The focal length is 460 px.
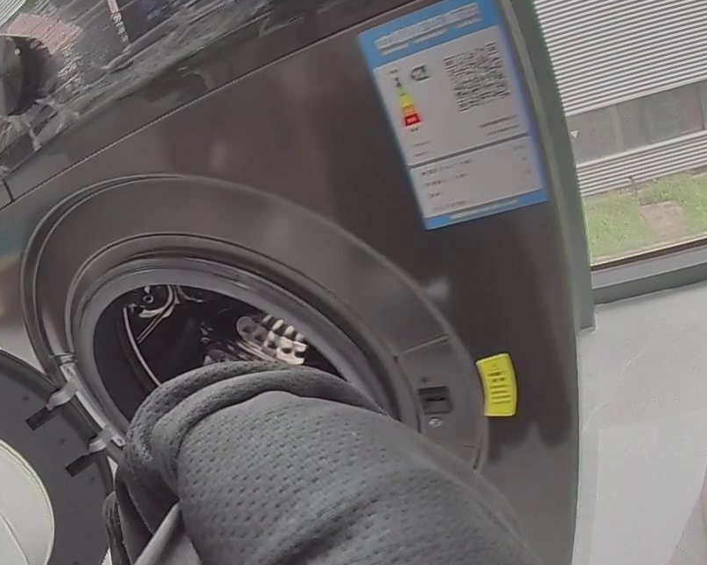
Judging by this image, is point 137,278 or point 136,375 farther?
point 136,375

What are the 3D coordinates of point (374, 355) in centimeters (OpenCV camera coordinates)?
(1.5, 5.1, 32.4)

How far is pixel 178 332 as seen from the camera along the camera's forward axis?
2.078ft

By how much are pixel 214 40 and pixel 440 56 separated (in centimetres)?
11.5

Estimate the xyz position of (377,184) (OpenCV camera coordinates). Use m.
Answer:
(0.014, -0.052, 0.248)

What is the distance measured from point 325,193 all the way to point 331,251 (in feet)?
0.130

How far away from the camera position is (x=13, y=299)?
38.0 cm

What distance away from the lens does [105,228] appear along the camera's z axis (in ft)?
1.014

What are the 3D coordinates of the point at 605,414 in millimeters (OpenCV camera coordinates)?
(462, 232, 793)

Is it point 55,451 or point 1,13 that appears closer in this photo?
point 55,451

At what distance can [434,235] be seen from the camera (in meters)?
0.258

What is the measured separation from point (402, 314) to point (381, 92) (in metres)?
0.138

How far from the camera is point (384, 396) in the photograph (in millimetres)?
337

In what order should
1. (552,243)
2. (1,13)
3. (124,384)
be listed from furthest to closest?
(1,13), (124,384), (552,243)

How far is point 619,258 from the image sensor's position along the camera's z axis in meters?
1.045

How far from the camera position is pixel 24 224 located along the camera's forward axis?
0.316 metres

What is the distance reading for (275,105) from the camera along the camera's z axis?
0.231 meters

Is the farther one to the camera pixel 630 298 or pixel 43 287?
pixel 630 298

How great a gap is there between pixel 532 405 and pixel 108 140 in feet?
1.099

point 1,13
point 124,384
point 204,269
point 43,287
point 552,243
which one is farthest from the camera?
point 1,13

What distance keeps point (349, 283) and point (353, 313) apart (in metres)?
0.025

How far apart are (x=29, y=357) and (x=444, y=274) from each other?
1.514 feet

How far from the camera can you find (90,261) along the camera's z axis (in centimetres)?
33.3
